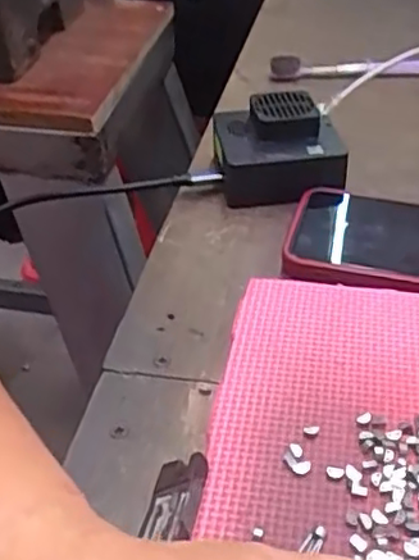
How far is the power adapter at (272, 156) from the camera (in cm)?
48.5
